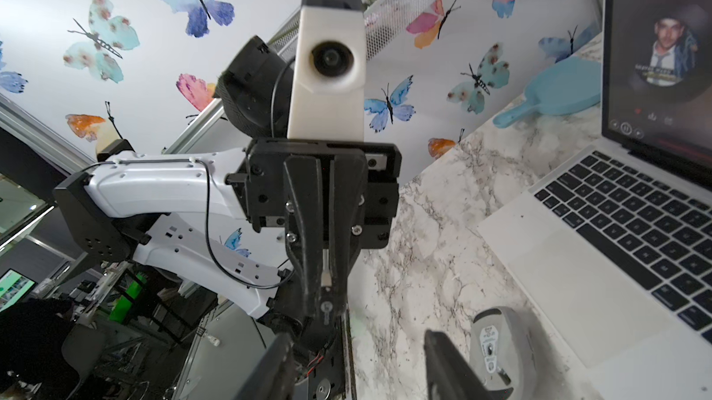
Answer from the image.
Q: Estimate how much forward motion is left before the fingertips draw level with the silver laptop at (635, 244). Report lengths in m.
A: 0.200 m
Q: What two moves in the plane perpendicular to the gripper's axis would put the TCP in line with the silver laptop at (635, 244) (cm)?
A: right: 30.4 cm, down: 11.1 cm
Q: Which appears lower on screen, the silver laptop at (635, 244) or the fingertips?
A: the fingertips
